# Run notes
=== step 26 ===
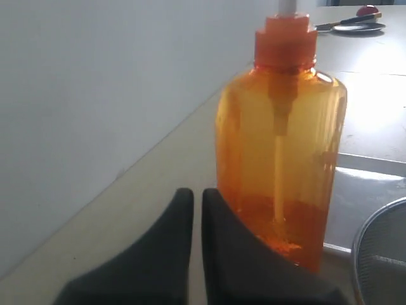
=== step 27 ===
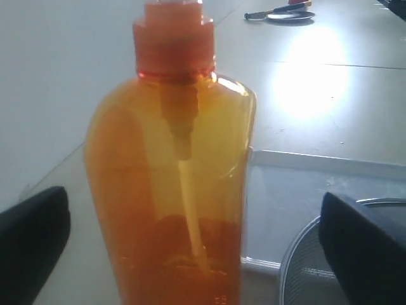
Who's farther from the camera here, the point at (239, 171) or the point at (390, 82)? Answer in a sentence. The point at (390, 82) lies farther out.
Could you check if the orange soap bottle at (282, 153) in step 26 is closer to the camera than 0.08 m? No
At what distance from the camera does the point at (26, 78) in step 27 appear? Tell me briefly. Around 0.359 m.
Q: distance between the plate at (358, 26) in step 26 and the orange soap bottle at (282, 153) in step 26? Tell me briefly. ~1.220 m
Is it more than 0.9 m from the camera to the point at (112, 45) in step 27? No
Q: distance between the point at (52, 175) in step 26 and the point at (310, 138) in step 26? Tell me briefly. Estimated: 0.295 m.
